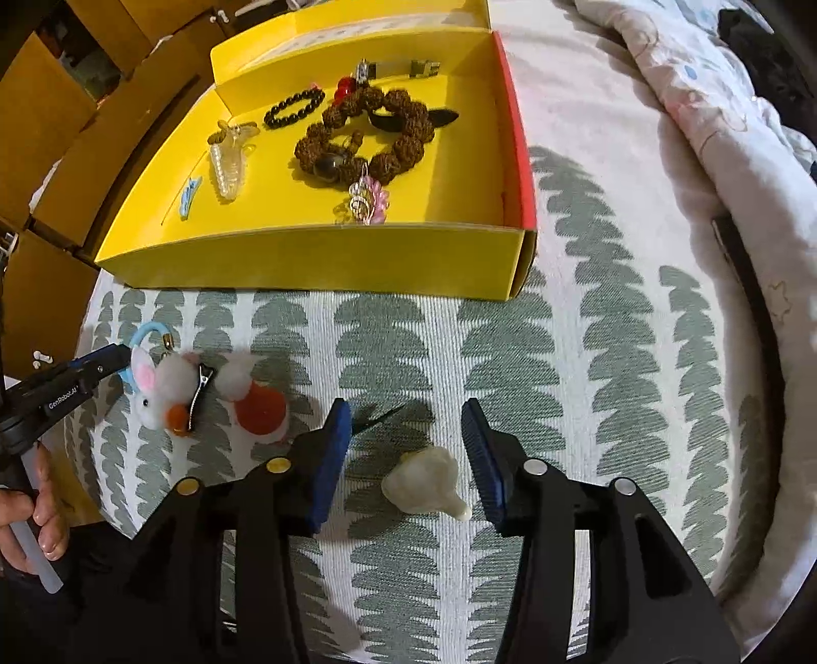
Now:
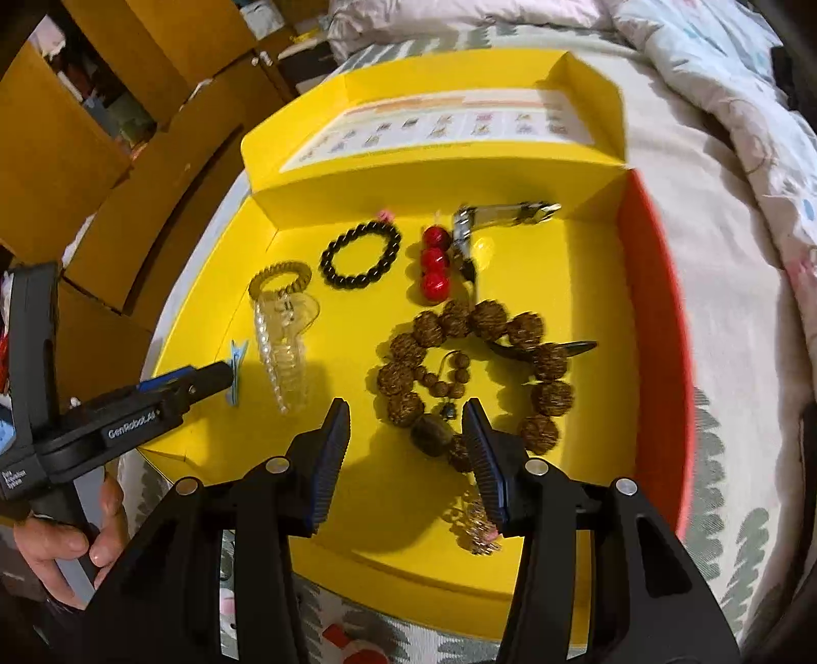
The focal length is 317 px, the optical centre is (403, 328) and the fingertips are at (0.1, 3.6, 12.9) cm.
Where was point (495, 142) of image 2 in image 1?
[396, 29]
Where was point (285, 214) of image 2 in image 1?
[238, 102]
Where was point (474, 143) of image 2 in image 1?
[381, 31]
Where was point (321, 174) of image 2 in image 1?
[270, 63]
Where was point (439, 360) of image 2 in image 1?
[342, 141]
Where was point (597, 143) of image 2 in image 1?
[474, 24]
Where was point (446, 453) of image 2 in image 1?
[337, 172]
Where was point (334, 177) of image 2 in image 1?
[279, 63]
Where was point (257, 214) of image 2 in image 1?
[217, 102]
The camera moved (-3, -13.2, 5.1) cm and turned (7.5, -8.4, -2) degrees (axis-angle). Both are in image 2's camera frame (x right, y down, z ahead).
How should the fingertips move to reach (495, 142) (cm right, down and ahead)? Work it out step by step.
Same point in image 1: (396, 29)
Lens distortion: too large to triangulate
Depth by eye ~ 19.3 cm
Right of the camera ~ 6.6 cm
Down from the camera ~ -13.4 cm
From the fingertips = (right, down, depth) - fingertips = (6.6, -13.4, 19.3) - (0.1, 3.6, 12.9) = (6.5, -17.0, 6.4) cm
Is that point where the fingertips would close? no
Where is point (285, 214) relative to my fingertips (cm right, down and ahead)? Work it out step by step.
Same point in image 1: (238, 102)
Lens distortion: too large to triangulate
Depth by eye ~ 28.1 cm
Right of the camera ~ -11.5 cm
Down from the camera ~ -11.2 cm
From the fingertips = (right, down, depth) - fingertips = (-11.5, -11.2, 28.1) - (0.1, 3.6, 12.9) = (-11.6, -14.8, 15.2) cm
Is that point where the fingertips would close? no
